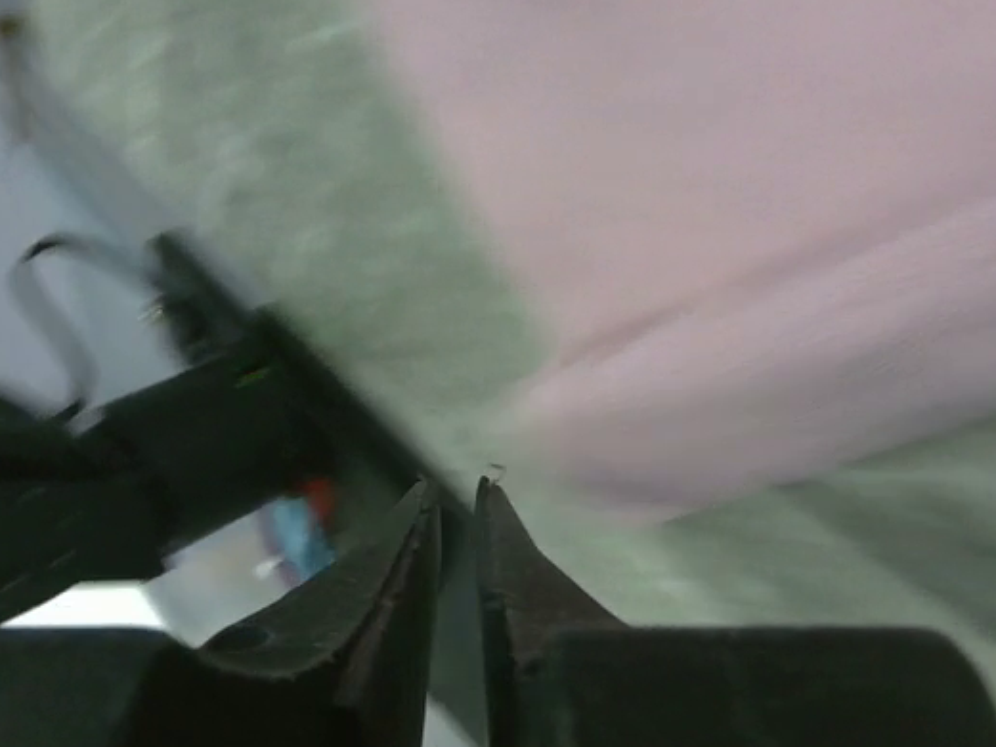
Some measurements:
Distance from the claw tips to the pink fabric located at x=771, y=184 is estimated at 82 mm.
